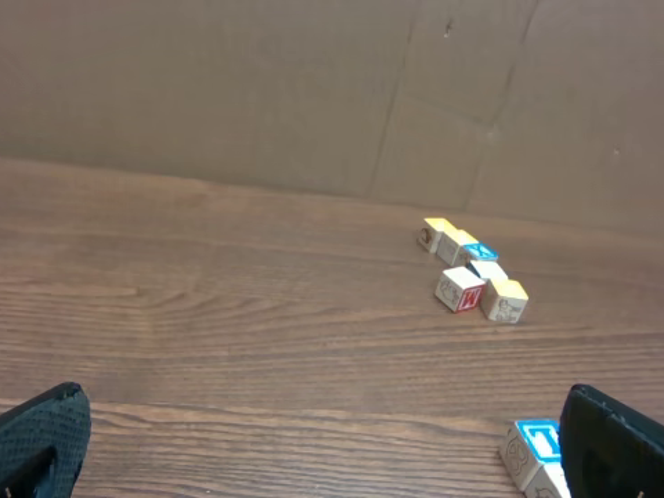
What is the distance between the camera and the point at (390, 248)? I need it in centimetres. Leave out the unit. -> 52.6
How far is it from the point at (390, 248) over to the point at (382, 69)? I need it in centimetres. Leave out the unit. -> 22.2
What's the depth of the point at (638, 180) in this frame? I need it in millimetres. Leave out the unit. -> 676
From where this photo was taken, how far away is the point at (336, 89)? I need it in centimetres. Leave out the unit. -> 56.1
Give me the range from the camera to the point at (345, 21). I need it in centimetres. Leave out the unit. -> 52.3
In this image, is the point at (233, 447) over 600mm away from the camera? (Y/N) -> N
